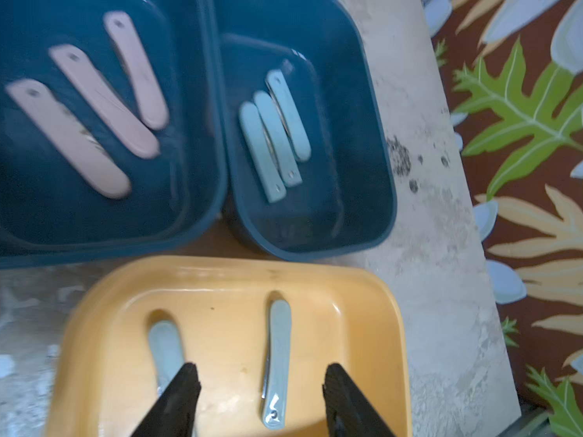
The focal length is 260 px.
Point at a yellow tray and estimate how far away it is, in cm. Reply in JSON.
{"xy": [212, 295], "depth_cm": 22.4}
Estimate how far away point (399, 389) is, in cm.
21.8
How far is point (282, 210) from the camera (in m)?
0.268
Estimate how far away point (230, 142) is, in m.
0.186
